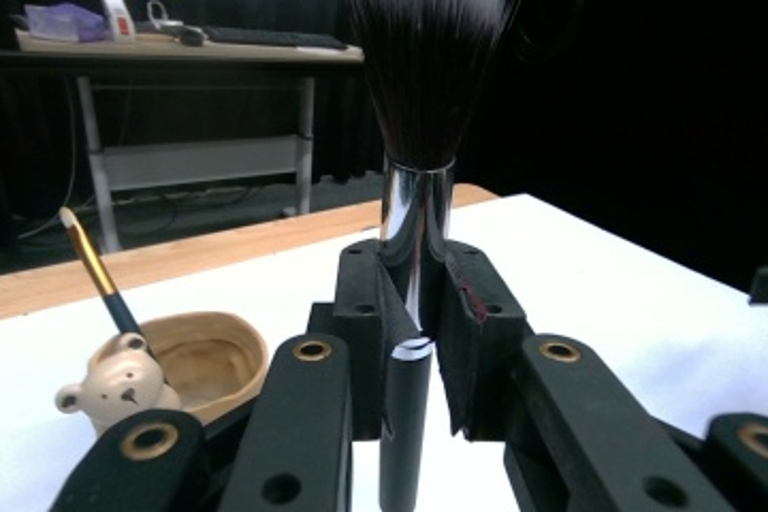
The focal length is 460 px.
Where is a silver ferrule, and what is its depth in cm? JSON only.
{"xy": [417, 188], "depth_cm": 8.6}
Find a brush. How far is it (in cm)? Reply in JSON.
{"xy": [429, 39], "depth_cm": 7.0}
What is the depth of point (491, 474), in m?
0.262
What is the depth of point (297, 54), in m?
1.312
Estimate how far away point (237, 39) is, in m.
1.331
